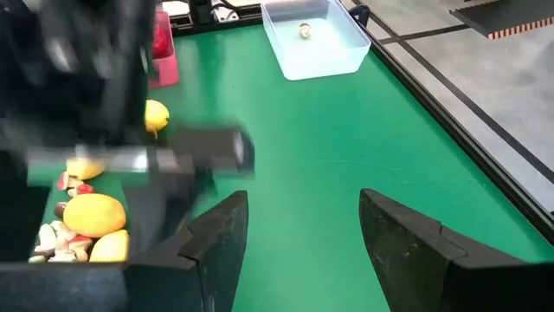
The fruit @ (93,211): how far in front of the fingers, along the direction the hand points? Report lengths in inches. Around 8.7 inches to go.
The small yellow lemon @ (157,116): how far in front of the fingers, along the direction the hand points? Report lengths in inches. Around 15.1 inches to go.
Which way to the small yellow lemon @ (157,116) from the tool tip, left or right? Left, no doubt.
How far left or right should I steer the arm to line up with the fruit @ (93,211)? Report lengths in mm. 248 millimeters to the left.
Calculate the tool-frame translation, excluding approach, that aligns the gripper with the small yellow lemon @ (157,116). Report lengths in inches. Move 8.4 inches to the left and 2.1 inches down.
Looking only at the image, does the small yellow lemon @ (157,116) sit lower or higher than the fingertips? In the image, the small yellow lemon @ (157,116) appears higher than the fingertips.
